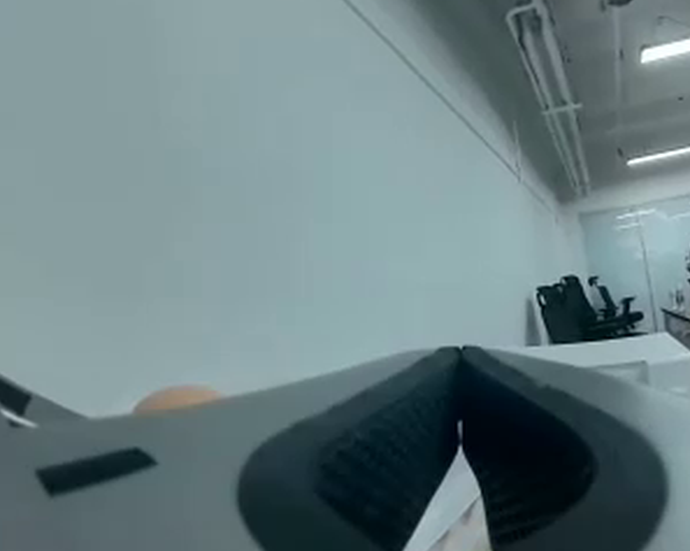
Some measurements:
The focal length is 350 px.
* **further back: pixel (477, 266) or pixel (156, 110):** pixel (477, 266)
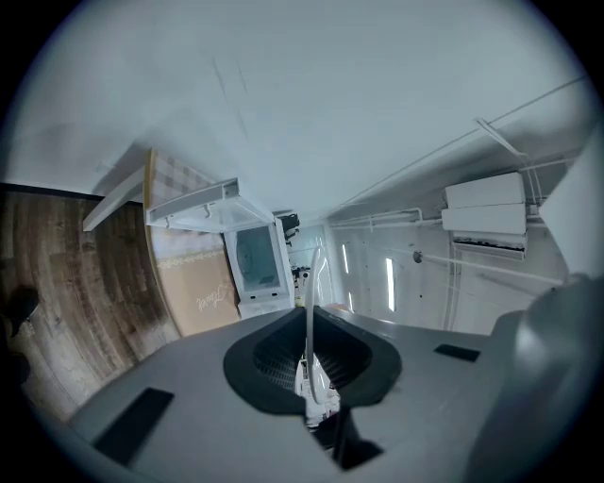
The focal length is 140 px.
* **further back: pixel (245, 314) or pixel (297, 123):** pixel (245, 314)
